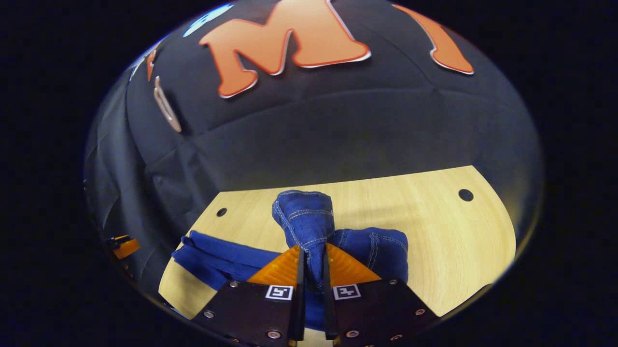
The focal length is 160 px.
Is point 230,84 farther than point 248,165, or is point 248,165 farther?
point 248,165

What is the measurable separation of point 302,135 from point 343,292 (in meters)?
0.402

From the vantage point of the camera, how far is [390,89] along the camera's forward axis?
268 millimetres

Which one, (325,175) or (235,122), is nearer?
(235,122)

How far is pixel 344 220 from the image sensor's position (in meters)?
0.325

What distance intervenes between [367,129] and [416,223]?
278 millimetres

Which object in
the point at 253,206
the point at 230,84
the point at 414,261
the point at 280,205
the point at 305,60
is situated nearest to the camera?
the point at 280,205

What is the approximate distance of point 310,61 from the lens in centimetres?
25.2

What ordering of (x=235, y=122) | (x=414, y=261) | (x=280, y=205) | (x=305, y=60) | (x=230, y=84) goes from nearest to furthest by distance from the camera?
(x=280, y=205) → (x=414, y=261) → (x=305, y=60) → (x=230, y=84) → (x=235, y=122)

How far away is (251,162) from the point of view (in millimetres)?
512

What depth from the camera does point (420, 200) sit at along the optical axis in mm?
299

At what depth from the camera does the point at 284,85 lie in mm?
306

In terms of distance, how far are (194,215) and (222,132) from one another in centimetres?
56.7

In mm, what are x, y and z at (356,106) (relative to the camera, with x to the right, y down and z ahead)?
(108, -190, 320)

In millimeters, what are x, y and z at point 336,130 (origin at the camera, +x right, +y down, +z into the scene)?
(68, -136, 381)

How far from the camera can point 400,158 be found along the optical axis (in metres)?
0.404

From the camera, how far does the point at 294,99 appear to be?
0.331 m

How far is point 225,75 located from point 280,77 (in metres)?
0.168

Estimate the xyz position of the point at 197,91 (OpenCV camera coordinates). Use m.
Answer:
(-0.364, -0.315, 0.324)

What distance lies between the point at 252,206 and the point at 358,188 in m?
0.334

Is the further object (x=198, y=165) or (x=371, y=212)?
(x=198, y=165)

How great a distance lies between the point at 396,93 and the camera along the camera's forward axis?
27.1cm

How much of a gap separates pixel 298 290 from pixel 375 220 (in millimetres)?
274
